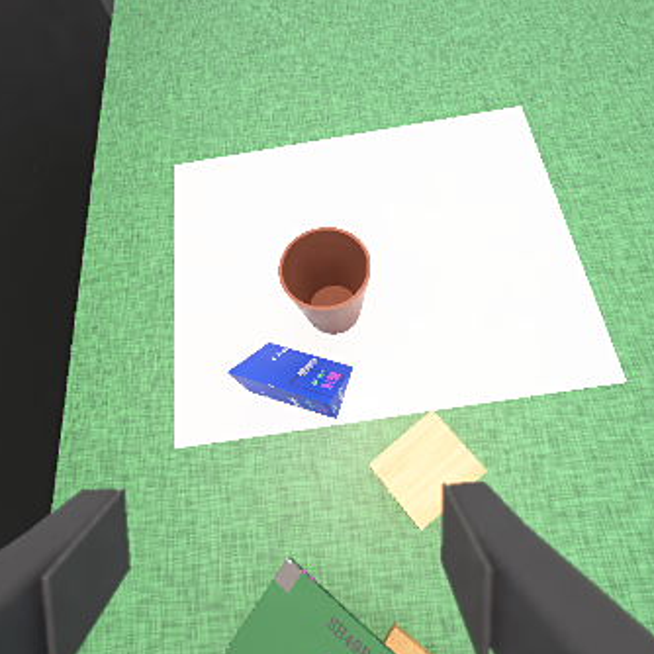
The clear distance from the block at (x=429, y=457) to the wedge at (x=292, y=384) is 5 centimetres.
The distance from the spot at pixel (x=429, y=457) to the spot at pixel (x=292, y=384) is 12 centimetres.
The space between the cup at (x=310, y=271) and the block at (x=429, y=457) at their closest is 10 centimetres.
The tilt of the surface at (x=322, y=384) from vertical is 35 deg.
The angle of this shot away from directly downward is 21 deg.
